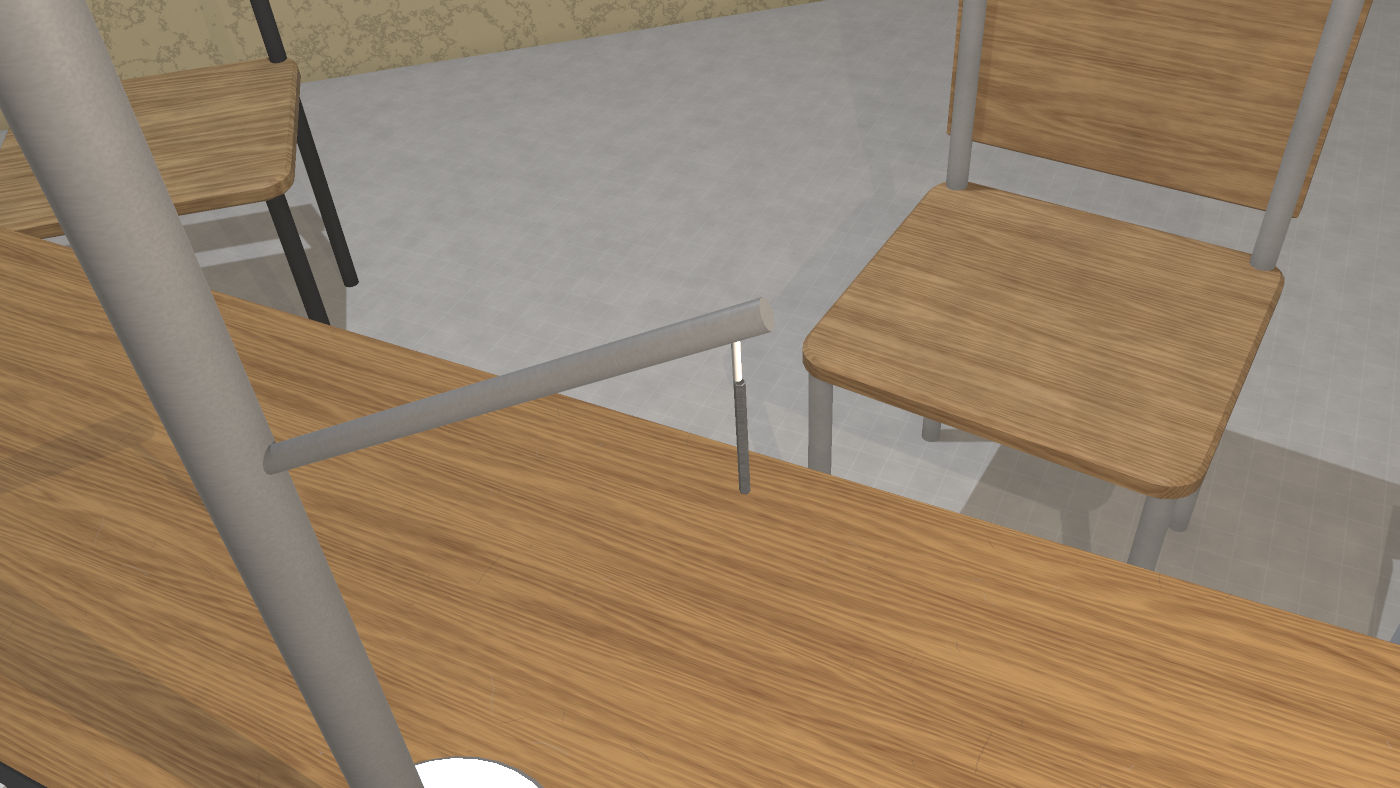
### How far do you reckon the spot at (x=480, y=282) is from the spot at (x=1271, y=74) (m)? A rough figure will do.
1.4

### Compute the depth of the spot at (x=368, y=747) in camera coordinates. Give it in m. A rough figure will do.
0.4

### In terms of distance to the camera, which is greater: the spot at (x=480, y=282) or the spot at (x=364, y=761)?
spot at (x=480, y=282)

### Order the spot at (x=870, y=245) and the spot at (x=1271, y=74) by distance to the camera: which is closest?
spot at (x=1271, y=74)

